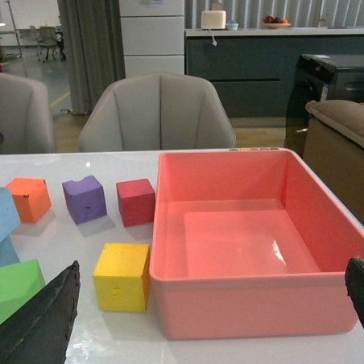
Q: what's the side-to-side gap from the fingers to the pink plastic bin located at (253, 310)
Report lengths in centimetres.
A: Right by 7.7 cm.
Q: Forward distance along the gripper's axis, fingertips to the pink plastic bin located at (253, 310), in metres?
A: 0.159 m.
